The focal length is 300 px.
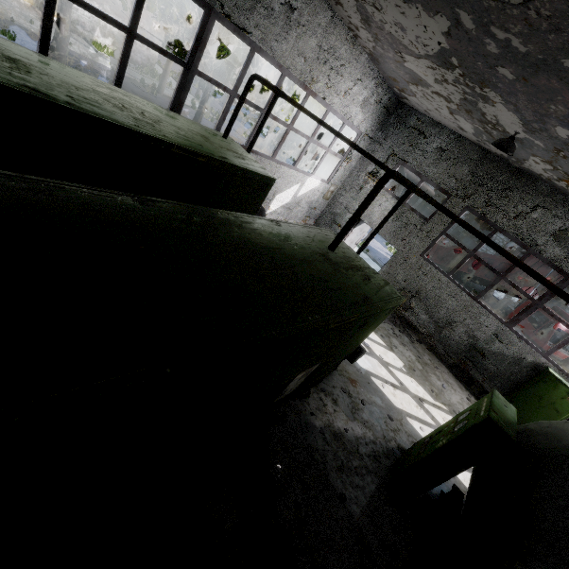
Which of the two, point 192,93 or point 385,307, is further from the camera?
point 192,93

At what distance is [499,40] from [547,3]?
4.49 ft

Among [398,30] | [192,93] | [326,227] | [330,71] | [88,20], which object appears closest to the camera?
[398,30]

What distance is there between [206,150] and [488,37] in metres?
5.06

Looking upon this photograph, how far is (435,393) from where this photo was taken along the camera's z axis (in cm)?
1002

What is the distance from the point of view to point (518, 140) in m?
8.28

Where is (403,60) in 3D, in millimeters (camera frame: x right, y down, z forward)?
(3266, -6182, 8399)

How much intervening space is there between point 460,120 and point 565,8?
286 inches

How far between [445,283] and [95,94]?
40.6 ft

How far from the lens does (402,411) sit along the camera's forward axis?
8.21 m

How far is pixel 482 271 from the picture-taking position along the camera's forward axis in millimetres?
18082

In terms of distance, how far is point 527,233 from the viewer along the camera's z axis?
34.8 feet

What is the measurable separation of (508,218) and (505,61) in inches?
280

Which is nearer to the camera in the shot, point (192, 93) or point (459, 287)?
point (459, 287)

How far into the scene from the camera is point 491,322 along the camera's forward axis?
448 inches

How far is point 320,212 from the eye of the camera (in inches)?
604

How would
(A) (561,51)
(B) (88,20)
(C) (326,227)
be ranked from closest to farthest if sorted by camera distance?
(A) (561,51) → (C) (326,227) → (B) (88,20)

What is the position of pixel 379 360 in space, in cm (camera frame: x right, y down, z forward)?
(299, 241, 964)

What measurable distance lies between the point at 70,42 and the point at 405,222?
900 inches

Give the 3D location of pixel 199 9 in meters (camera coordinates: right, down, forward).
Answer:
(-2.62, -8.44, 9.20)

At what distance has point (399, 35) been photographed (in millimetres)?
7045

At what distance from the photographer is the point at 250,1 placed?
22.4 feet

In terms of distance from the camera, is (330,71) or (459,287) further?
(459,287)
